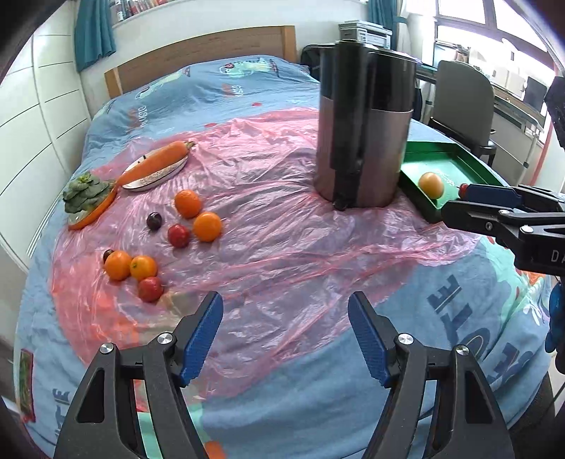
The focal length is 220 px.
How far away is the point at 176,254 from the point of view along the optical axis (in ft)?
0.89

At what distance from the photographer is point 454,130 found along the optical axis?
2.795 ft

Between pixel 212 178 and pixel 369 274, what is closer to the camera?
pixel 369 274

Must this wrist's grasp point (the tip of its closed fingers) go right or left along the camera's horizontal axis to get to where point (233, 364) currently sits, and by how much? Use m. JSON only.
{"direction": "left", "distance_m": 0.046}

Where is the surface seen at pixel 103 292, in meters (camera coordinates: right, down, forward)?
(-0.254, 0.075, 0.221)

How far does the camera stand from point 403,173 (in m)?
0.32

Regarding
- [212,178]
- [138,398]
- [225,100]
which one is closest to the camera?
[138,398]

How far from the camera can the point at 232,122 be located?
1.778 feet

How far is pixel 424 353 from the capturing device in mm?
58

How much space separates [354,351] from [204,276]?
18.4 cm

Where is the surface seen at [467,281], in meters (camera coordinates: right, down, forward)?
(0.241, 0.056, 0.204)

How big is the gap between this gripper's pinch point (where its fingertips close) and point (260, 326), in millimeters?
88

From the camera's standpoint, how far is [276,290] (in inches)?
8.87

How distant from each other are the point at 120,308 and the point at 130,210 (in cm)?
20.9

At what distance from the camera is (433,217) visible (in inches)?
10.72

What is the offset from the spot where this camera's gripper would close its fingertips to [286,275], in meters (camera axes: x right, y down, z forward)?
(0.003, 0.006, 0.106)

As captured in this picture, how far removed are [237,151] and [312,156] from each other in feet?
0.53

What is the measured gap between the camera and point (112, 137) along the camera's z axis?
0.77m

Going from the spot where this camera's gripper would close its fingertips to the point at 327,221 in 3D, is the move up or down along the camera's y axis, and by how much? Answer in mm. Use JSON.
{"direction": "up", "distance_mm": 58}

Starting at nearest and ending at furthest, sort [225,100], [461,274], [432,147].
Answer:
[461,274] < [432,147] < [225,100]

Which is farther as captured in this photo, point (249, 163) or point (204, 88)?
point (204, 88)

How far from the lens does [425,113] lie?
141.5 cm

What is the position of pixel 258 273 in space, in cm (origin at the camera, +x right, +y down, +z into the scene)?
(-2.8, 3.9, 24.1)

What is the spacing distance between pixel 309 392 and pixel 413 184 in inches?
12.87

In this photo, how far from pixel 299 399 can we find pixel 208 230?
0.23m

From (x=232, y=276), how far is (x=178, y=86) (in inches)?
45.36

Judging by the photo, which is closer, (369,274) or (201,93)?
(369,274)
